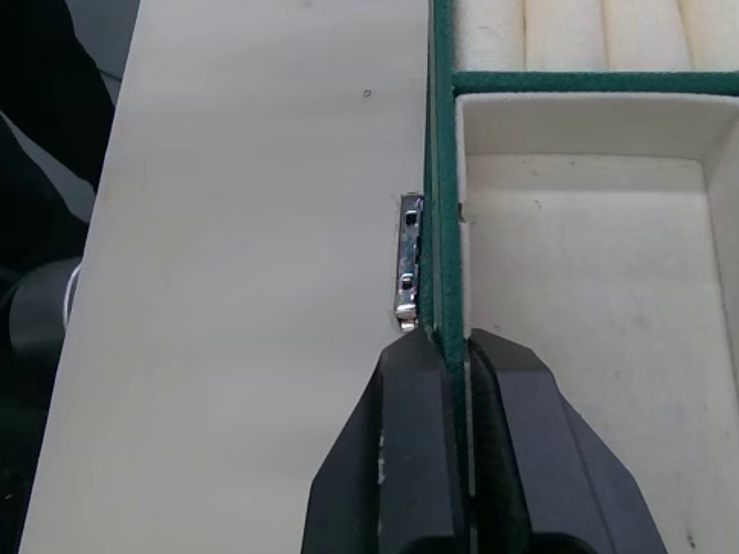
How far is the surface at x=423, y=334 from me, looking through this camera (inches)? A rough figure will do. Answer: 3in
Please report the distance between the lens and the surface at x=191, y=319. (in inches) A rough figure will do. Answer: 8in
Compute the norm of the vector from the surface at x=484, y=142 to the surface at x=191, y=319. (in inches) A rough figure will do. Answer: 5in
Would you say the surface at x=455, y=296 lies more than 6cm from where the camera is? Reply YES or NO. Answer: YES
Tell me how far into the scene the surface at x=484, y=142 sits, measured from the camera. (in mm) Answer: 123mm
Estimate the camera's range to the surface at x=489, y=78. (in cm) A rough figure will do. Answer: 11cm
